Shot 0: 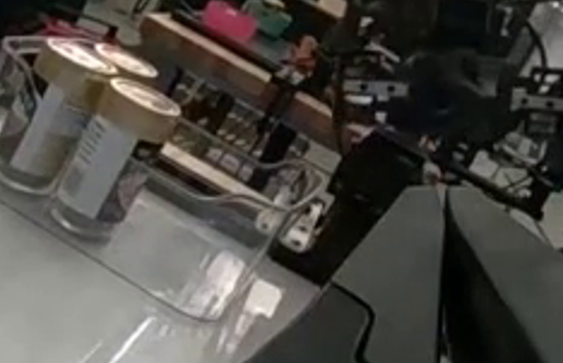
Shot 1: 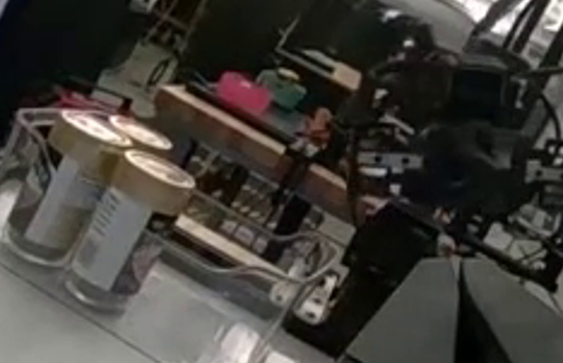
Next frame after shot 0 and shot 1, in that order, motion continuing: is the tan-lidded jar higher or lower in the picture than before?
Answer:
lower
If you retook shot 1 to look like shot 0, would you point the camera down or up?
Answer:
down
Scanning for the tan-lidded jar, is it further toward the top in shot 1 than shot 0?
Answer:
no
